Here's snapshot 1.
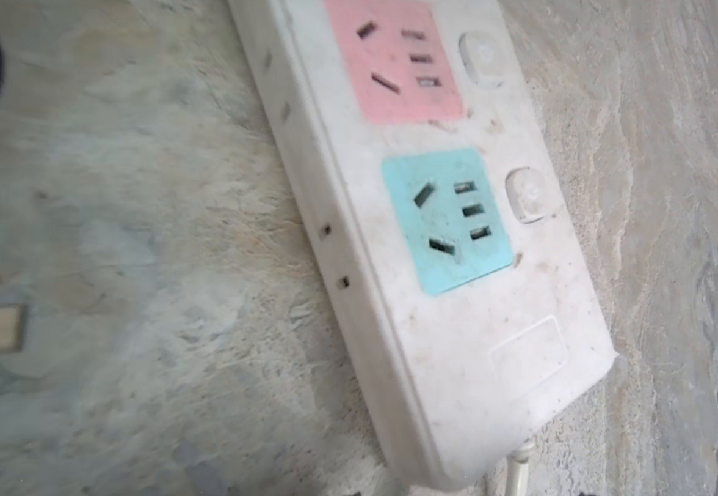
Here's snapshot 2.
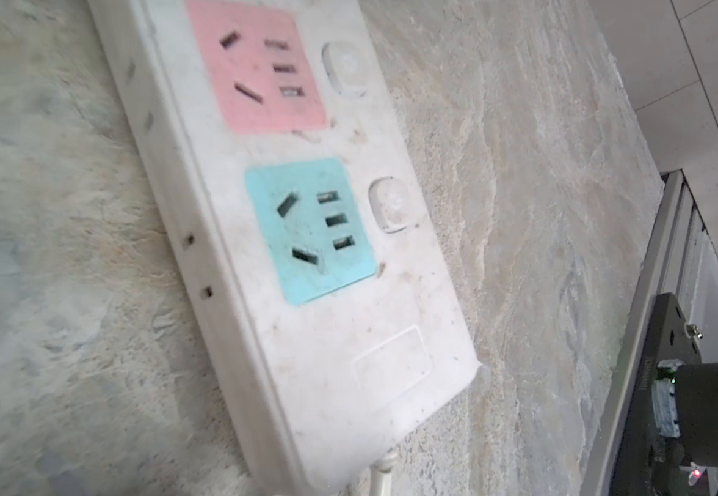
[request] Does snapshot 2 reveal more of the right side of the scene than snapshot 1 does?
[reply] yes
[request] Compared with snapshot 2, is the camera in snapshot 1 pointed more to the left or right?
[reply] left
